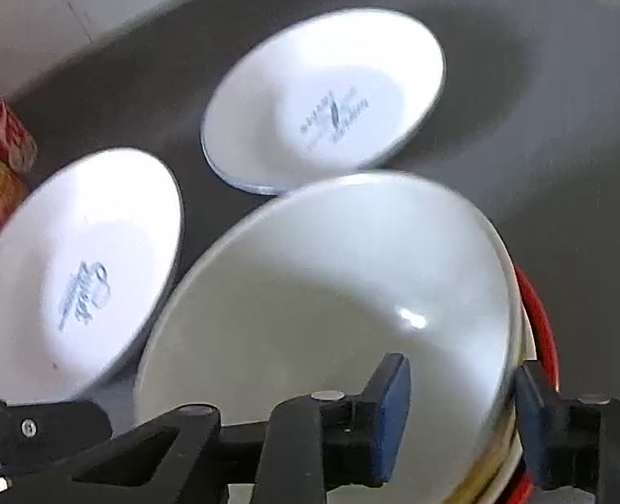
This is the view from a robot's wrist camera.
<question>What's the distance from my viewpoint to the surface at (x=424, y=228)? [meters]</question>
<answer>0.196 meters.</answer>
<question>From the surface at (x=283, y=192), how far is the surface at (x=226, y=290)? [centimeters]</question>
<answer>The distance is about 16.4 centimeters.</answer>
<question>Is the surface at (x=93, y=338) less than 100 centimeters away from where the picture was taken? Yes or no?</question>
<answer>yes</answer>
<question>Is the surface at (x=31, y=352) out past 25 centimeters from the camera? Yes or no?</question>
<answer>yes</answer>
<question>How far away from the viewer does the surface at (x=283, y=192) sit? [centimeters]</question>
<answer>Somewhere near 38.3 centimeters.</answer>
